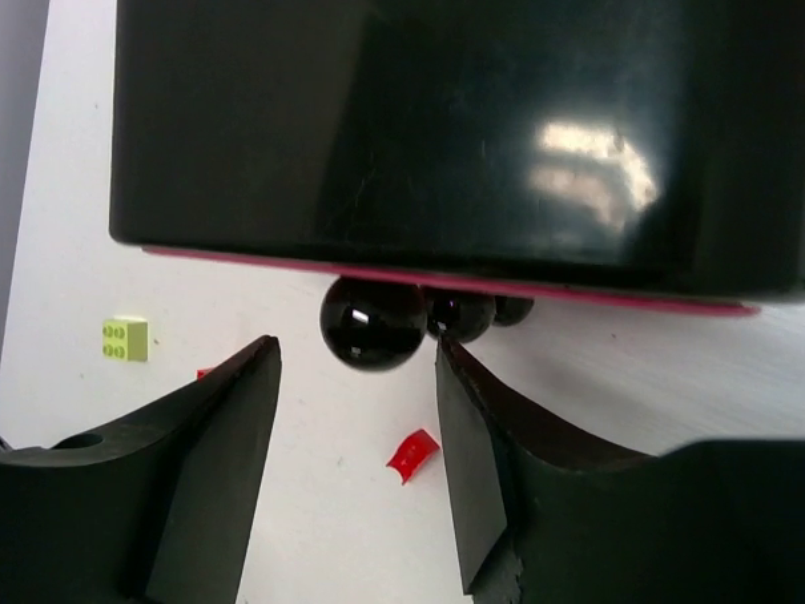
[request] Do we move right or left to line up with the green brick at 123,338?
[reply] In the photo, the green brick at 123,338 is found to the left of the gripper.
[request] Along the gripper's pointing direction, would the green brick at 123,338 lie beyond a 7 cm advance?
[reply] yep
